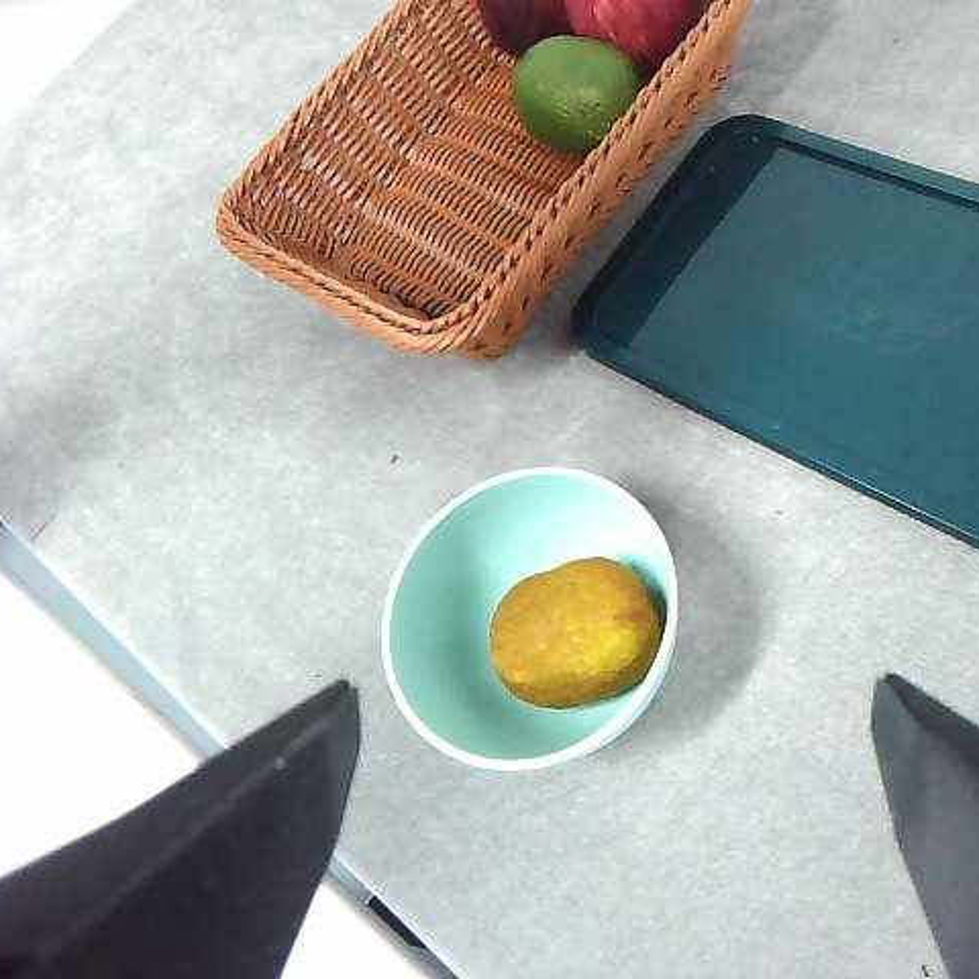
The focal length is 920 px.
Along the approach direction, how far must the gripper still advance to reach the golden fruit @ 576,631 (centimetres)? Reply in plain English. Measured along the approach axis, the fingertips are short of the golden fruit @ 576,631 by 20.5 cm.
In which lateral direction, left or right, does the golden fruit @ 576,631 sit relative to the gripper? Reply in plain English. In the photo, the golden fruit @ 576,631 is found to the left of the gripper.
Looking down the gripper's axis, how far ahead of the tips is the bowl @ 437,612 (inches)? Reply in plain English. Moving straight along its axis, the tool tip reaches the level of the bowl @ 437,612 after 9.2 in.
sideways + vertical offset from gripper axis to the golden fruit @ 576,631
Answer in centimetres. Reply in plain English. The alignment correction needed for the golden fruit @ 576,631 in gripper coordinates is 1.6 cm left and 10.7 cm down.
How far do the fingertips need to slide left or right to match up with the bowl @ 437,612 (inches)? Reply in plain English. The left/right gap between the gripper fingers and the bowl @ 437,612 measures 3.0 in left.
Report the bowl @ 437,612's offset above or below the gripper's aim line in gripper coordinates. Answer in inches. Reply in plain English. For the arm to point straight at the bowl @ 437,612, its up/down shift in gripper coordinates is 4.6 in down.
